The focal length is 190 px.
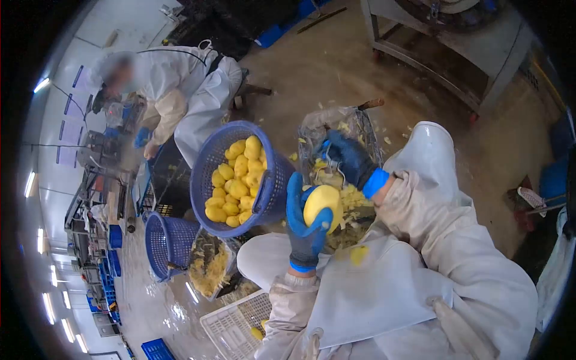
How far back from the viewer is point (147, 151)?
71.3cm

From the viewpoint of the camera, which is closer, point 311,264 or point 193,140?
point 311,264

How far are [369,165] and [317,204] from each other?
4.83 inches

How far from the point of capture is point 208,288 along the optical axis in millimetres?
906

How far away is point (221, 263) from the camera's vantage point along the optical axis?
1.061 metres

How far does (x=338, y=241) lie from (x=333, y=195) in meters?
0.596

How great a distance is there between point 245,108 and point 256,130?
0.688 meters

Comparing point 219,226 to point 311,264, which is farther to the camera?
point 219,226

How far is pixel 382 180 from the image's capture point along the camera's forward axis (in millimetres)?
304

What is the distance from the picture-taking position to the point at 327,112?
617mm

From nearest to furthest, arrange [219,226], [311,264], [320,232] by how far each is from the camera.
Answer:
[320,232] → [311,264] → [219,226]

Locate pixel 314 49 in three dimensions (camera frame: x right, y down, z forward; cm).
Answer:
(10.6, -104.4, 108.3)

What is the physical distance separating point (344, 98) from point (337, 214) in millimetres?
879

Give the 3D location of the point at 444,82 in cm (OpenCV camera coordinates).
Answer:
(74.6, -55.4, 61.2)

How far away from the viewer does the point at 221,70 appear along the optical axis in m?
0.723

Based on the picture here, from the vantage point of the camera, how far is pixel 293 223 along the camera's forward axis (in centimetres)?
32.3

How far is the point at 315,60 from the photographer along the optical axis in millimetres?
1080

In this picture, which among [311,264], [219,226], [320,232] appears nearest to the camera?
[320,232]

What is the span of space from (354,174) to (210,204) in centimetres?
64.4

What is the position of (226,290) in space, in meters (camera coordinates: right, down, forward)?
(-0.439, 0.598, 0.915)

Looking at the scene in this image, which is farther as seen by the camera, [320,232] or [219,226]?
[219,226]

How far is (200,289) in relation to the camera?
35.06 inches

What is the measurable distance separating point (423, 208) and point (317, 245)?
0.612 feet
